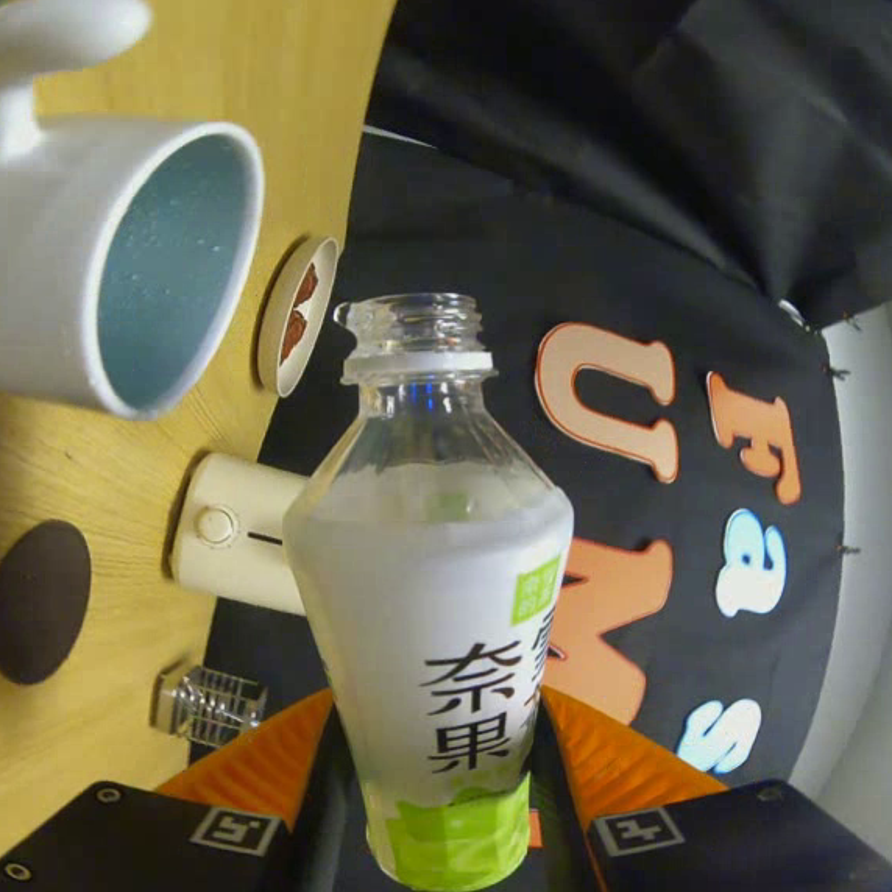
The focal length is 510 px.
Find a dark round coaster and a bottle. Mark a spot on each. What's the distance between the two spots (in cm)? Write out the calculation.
Dark round coaster: at (39, 588), depth ≈ 19.9 cm
Bottle: at (428, 515), depth ≈ 8.4 cm
Offset in the image plane ≈ 21.8 cm
Depth offset = 19.9 - 8.4 = 11.5 cm
Total distance = √(offset in the image plane² + depth offset²) = √(21.8² + 11.5²) = 24.6 cm
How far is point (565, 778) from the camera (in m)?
0.089
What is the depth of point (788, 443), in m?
1.035
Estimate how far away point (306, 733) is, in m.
0.109
